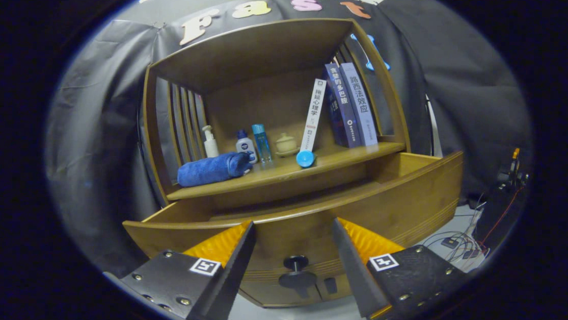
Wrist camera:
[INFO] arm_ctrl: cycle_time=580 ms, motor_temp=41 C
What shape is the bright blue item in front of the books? Round, like a disc
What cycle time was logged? The logged cycle time was 580 ms.
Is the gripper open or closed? The gripper is open.
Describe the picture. A gripper faces a wooden cabinet with an open drawer and a shelf holding a blue towel, bottles, a small lidded jar and some books.
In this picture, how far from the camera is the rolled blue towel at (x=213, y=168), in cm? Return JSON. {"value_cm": 33.9}
